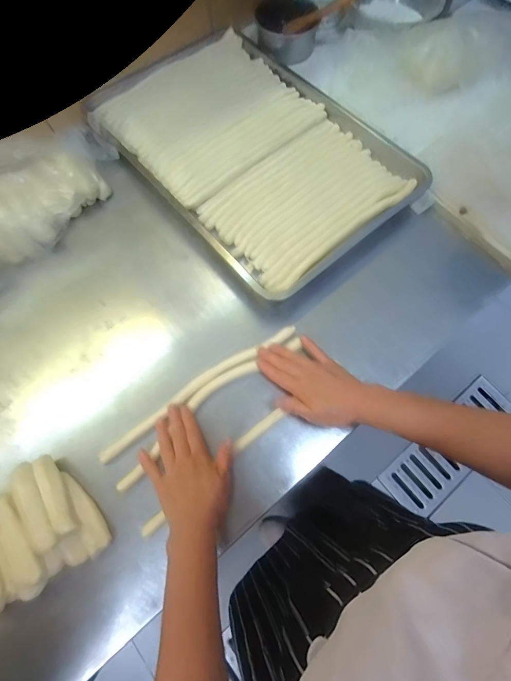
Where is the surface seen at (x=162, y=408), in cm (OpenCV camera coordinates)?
(-13.3, 9.6, 50.2)

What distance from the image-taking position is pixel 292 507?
1155 mm

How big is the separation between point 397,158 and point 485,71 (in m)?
0.217

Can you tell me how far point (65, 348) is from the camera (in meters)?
0.544

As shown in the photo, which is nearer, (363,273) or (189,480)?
(189,480)

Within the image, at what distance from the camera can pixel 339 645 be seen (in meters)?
0.215

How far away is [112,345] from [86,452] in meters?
0.160

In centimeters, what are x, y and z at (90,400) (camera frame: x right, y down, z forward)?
(-23.8, 8.6, 50.9)

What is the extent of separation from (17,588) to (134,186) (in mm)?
634

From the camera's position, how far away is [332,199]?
2.020 feet

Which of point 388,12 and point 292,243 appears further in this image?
point 388,12

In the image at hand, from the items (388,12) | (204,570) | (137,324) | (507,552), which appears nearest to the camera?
(507,552)

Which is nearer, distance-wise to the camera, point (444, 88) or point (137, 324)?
point (137, 324)

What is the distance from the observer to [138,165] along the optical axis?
2.012 feet

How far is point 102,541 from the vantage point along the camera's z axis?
0.426 meters

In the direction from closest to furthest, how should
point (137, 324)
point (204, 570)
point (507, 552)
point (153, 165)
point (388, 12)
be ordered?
point (507, 552)
point (204, 570)
point (137, 324)
point (153, 165)
point (388, 12)

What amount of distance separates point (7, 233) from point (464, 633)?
2.355ft

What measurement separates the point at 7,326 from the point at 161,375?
261 mm

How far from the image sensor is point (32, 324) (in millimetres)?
558

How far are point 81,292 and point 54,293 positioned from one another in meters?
0.046

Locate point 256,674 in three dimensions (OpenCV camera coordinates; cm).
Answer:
(0.1, 41.6, 43.8)

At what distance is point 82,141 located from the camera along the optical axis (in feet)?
2.059

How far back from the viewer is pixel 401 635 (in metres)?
0.192
